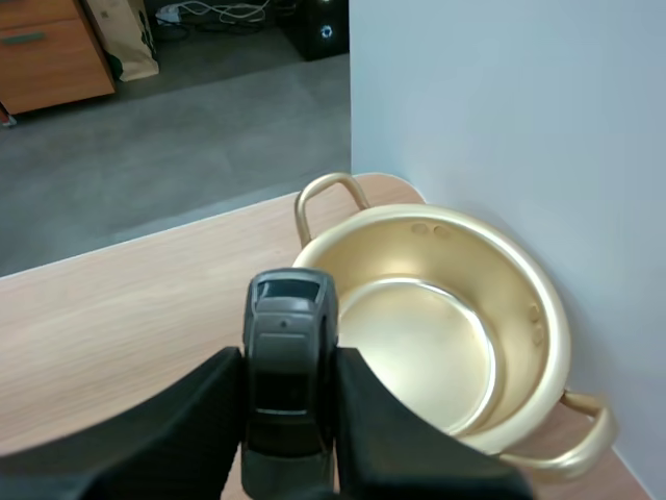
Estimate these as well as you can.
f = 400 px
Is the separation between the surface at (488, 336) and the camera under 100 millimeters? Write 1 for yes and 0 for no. 0
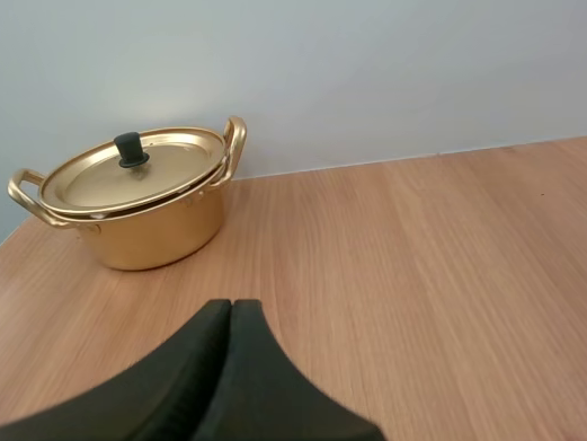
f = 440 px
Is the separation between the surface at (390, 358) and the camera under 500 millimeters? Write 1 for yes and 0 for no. 1
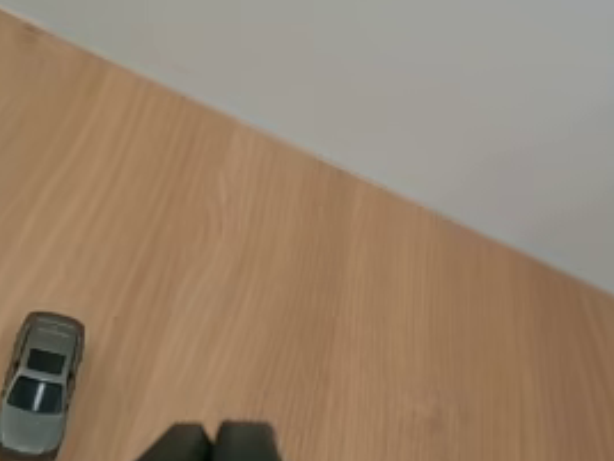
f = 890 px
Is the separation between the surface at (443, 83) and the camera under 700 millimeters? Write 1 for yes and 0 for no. 1
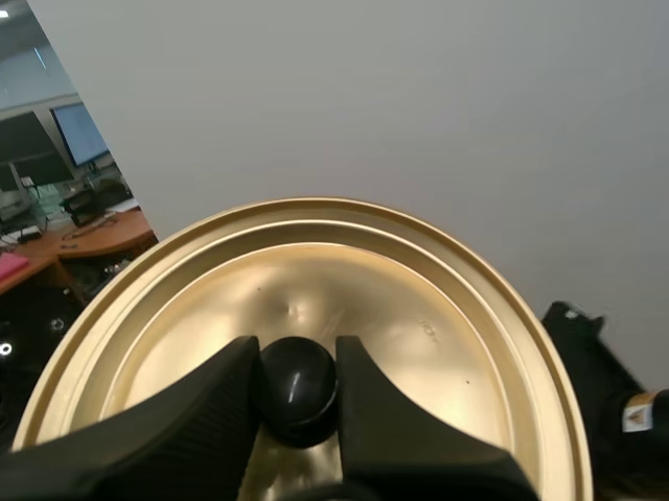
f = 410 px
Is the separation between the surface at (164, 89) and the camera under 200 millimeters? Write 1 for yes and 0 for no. 0
